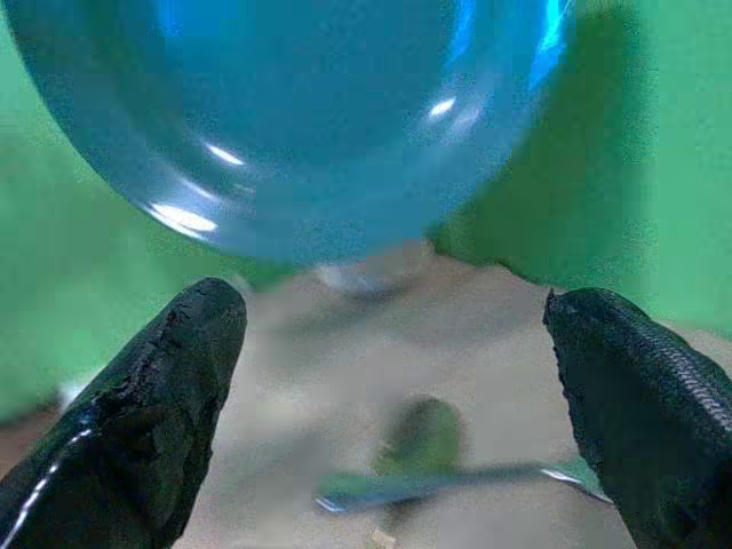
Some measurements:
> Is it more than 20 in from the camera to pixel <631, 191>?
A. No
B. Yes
A
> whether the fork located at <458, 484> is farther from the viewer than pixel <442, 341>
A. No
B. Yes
A
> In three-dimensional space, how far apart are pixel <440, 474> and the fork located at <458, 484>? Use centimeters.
1.0 cm
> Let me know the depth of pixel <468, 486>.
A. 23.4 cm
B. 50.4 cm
A
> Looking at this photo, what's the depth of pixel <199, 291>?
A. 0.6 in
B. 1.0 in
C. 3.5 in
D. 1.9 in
C
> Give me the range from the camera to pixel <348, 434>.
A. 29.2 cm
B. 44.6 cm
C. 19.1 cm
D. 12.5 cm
A
